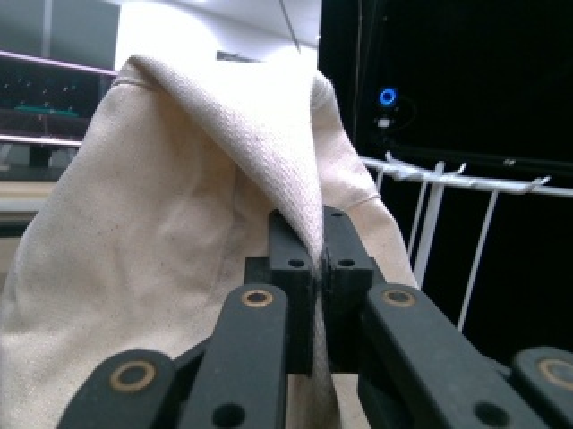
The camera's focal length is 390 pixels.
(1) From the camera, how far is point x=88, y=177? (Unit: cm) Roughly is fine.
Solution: Around 13cm
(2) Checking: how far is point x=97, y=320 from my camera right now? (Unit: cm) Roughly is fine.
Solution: Around 13cm
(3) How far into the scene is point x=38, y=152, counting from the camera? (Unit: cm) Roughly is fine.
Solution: Around 162cm
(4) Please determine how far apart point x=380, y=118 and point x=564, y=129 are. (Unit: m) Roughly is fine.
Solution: Around 0.55m
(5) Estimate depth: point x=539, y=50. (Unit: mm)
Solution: Around 1016mm
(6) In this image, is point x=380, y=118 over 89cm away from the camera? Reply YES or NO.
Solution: YES
